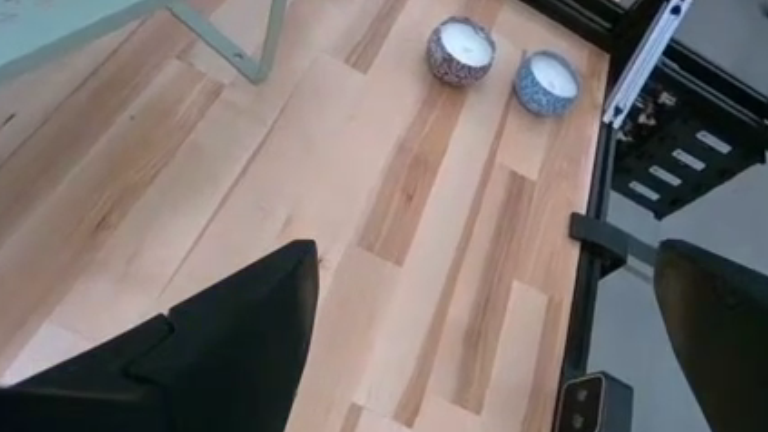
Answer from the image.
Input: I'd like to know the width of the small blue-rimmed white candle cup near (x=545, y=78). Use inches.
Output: Looks like 2.7 in.
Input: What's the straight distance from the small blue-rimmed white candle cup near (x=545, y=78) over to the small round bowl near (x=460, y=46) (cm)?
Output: Around 10.2 cm.
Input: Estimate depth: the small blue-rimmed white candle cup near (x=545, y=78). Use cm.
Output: Looks like 62.4 cm.
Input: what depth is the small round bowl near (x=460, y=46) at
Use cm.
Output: 58.8 cm from the camera.
